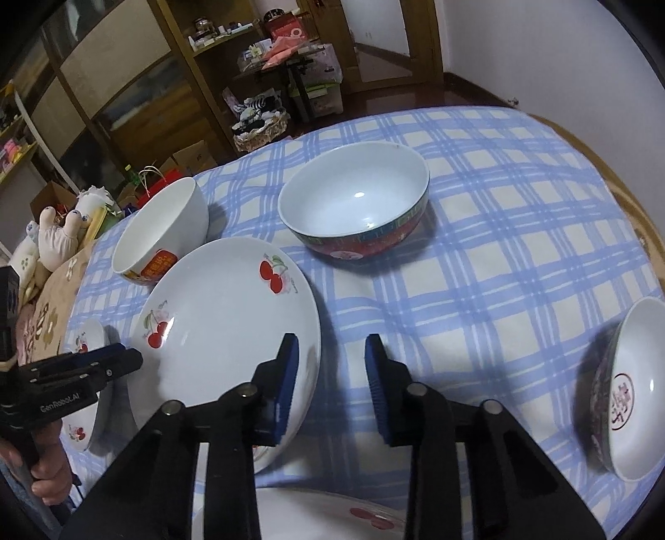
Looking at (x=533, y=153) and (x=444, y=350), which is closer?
(x=444, y=350)

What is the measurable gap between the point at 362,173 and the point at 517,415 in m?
0.211

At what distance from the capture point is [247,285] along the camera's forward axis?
20.2cm

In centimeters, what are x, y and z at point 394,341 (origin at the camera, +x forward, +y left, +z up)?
(14.0, -3.5, -3.7)

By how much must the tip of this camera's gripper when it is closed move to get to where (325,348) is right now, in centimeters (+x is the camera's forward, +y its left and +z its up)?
(2.7, 0.5, -0.9)

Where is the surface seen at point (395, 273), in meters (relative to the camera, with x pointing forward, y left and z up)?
(0.177, -0.045, 0.001)

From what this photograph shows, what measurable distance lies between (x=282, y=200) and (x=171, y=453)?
0.174 meters

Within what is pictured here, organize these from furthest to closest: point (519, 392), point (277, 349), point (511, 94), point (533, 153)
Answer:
point (511, 94), point (533, 153), point (277, 349), point (519, 392)

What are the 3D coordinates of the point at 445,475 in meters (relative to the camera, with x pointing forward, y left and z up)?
(0.042, -0.027, -0.047)

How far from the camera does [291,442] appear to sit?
133 millimetres

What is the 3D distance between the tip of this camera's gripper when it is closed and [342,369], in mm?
26

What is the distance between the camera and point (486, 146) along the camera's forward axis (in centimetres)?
21.8

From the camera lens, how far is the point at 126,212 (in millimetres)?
791

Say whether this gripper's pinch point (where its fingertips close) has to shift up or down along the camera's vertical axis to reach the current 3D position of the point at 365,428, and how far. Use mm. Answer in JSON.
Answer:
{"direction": "down", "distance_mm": 49}

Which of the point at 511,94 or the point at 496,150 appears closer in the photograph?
the point at 496,150

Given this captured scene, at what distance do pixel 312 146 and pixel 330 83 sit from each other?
1225 mm

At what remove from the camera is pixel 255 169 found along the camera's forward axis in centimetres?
30.8

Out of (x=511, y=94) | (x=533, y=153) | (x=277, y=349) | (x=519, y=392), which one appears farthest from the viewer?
(x=511, y=94)

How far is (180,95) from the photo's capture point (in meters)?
0.879

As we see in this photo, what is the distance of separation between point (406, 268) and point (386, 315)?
0.135 ft

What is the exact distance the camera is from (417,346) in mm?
137

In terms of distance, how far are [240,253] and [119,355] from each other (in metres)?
0.138

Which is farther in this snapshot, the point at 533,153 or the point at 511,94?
the point at 511,94

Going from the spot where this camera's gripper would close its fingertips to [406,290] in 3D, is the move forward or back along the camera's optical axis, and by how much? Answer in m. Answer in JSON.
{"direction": "forward", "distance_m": 0.038}

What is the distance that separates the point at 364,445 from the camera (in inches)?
4.73

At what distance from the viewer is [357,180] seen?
207 mm

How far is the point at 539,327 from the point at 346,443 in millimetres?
141
